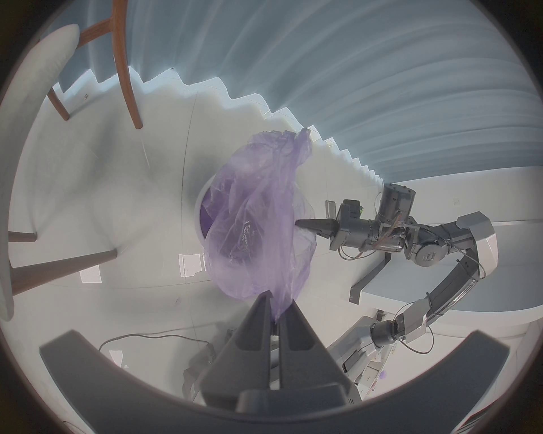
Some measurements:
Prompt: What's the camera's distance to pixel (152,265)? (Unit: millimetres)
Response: 370 millimetres

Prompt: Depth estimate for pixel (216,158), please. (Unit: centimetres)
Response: 50.9 centimetres

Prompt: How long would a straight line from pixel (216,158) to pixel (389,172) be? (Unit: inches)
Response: 70.3 inches

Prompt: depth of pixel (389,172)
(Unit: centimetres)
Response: 135.3 centimetres

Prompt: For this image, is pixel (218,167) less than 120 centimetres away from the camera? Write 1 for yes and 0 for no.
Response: 1

